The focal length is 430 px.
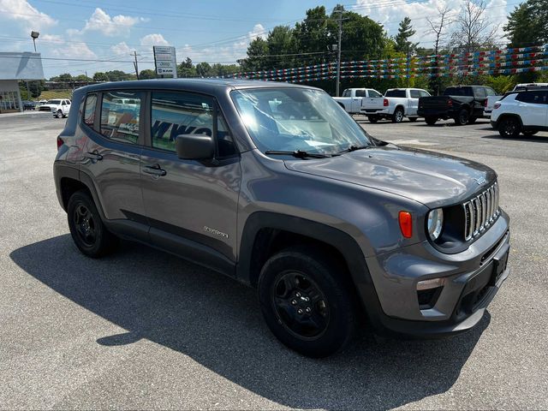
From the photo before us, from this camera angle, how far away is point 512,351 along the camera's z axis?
287cm

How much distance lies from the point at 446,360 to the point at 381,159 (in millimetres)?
1425

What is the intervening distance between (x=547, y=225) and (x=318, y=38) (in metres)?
76.9

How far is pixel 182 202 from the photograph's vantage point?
338 centimetres

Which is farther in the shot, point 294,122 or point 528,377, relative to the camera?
point 294,122

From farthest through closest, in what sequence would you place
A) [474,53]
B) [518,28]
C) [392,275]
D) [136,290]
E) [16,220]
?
1. [518,28]
2. [474,53]
3. [16,220]
4. [136,290]
5. [392,275]

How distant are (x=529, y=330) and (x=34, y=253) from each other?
4962 mm

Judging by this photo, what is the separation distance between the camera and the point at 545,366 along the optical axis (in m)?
2.71

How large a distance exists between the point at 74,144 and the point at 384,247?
357cm

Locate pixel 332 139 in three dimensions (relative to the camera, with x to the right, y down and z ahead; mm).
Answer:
(478, -541, 3486)

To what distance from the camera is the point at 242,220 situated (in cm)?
296

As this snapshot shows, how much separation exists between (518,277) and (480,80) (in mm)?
34040

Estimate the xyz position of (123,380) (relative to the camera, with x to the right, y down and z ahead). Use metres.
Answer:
(-0.93, 1.08, 2.64)

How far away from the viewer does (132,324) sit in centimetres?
330

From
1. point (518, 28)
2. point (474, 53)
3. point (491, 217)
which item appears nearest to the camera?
point (491, 217)

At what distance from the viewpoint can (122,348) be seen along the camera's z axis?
2.98 metres

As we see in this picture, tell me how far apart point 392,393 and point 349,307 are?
1.79ft

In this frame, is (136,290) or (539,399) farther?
(136,290)

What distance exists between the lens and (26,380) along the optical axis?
2.66 metres

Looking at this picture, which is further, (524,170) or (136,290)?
(524,170)

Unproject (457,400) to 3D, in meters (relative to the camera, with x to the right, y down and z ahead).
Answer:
(1.04, 1.11, 2.43)

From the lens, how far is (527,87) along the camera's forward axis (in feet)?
53.2

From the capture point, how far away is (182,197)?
3.37 meters
